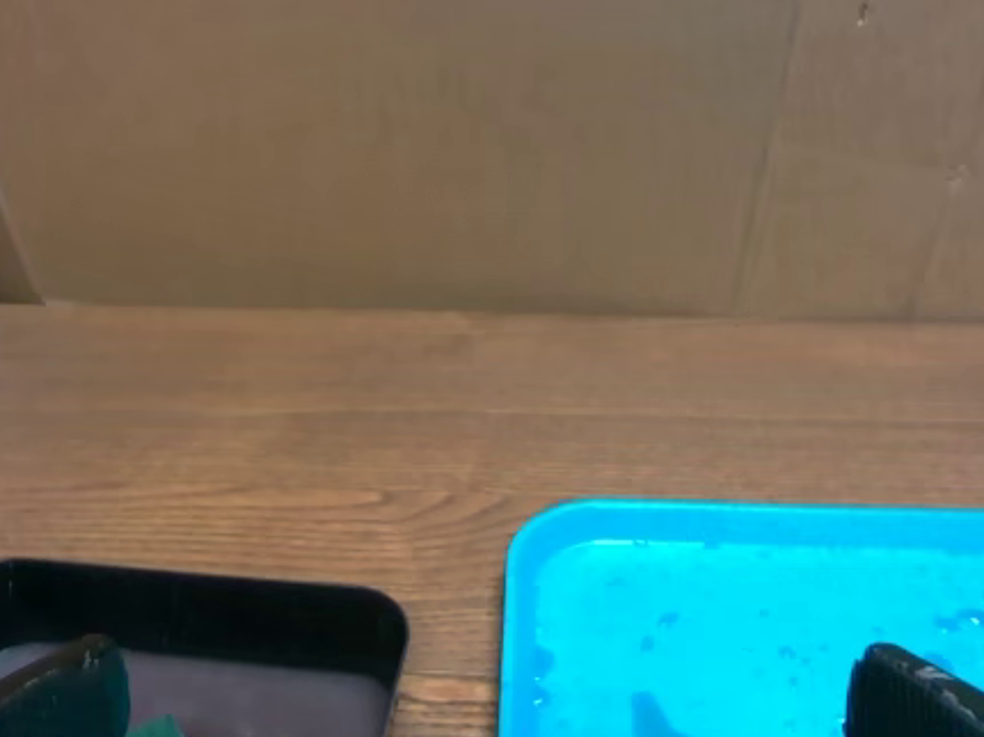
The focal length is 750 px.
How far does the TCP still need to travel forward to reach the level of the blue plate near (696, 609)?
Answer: 18.6 centimetres
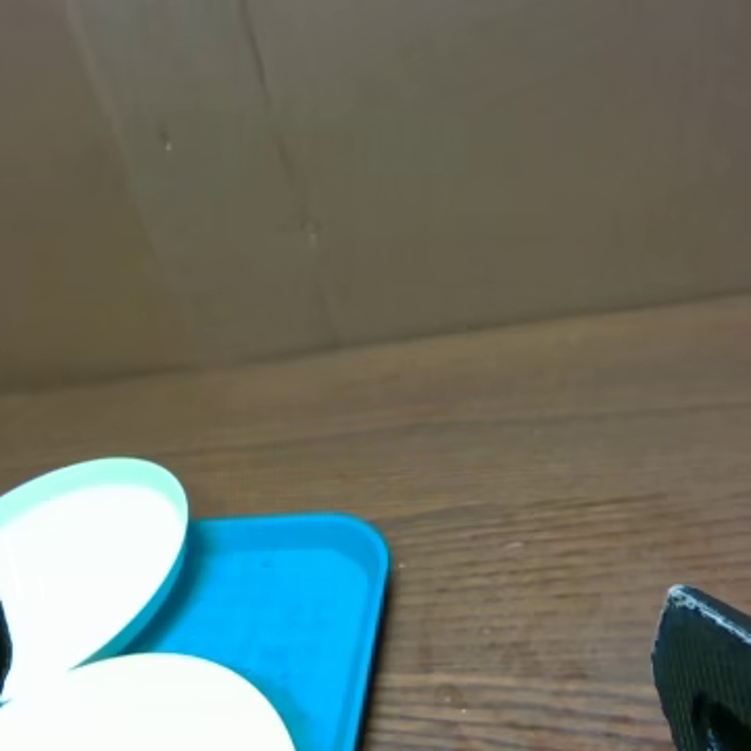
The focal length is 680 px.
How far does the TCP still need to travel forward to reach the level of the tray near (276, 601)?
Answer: 20.9 centimetres
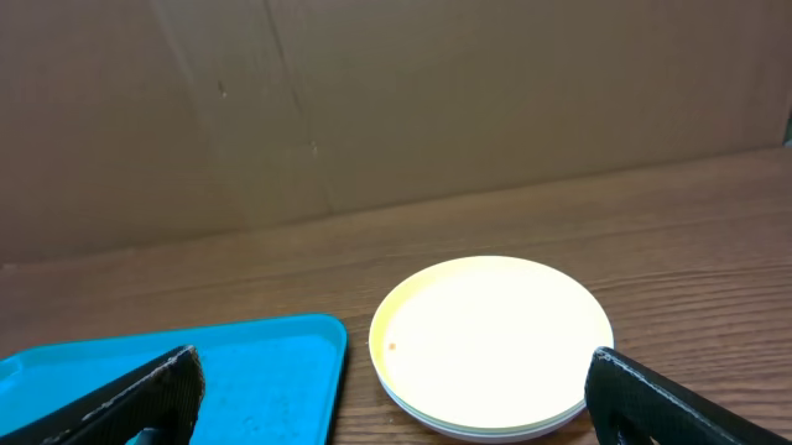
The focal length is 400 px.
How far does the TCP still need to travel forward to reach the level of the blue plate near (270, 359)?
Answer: 21.4 centimetres
